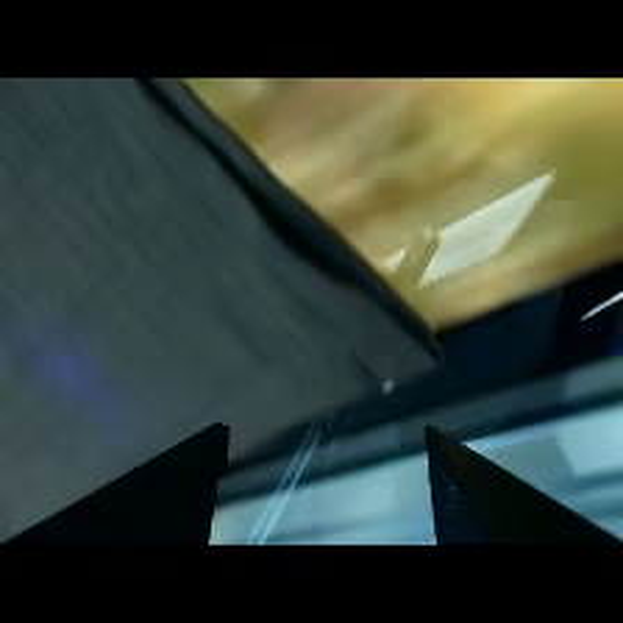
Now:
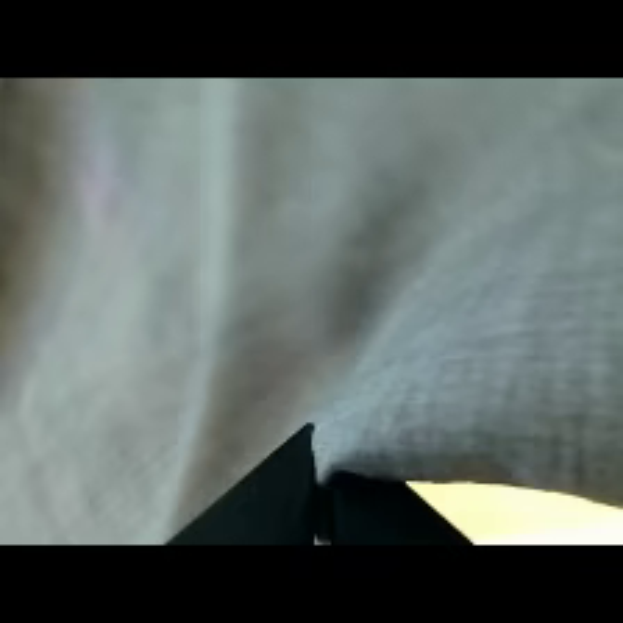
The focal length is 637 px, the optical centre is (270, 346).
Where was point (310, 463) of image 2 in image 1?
on the gripper
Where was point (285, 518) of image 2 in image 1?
on the gripper
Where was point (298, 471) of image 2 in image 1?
on the gripper
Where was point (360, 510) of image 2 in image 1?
on the gripper
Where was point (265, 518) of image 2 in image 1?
on the gripper
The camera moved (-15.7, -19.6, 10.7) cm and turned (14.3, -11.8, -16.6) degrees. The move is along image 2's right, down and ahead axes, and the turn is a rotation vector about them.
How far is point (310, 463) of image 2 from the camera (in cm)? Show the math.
In image 1: it moves with the camera, so can't triangulate
Depth ≈ 13.9 cm
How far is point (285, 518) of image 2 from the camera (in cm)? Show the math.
In image 1: it moves with the camera, so can't triangulate
Depth ≈ 11.2 cm
